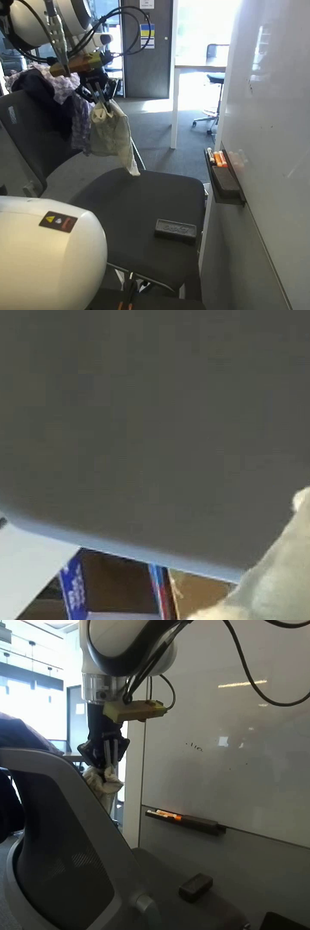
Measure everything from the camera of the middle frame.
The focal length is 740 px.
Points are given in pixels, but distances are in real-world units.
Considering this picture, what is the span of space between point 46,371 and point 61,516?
0.116m

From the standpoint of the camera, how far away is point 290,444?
51.6 centimetres

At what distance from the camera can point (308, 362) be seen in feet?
1.607

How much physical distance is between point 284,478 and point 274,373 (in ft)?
0.249

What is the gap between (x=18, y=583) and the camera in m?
0.796

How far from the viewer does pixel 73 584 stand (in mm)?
1334

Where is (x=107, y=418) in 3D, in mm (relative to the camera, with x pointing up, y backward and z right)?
(33, -562, -33)

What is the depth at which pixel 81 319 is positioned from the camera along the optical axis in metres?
0.540

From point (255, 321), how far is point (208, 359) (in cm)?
4.3

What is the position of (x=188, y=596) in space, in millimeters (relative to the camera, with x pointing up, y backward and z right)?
(-239, -1347, 62)

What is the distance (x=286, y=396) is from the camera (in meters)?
0.504

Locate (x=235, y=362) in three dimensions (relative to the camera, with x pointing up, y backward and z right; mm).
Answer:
(69, -509, 55)

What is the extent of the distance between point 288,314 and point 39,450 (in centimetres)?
22.2

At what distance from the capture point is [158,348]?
20.72 inches

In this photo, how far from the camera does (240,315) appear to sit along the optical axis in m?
0.496

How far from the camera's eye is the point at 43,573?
843 millimetres
